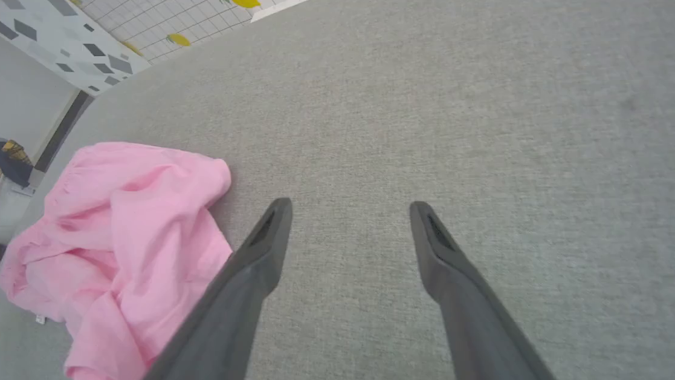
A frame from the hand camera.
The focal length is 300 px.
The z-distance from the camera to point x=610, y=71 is 15.5cm.
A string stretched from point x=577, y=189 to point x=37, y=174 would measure 183.0cm.
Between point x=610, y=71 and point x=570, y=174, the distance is 6.7cm.
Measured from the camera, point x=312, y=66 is 27.2cm away.
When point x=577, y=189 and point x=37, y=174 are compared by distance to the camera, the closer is point x=577, y=189.
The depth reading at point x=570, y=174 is 14.5cm.
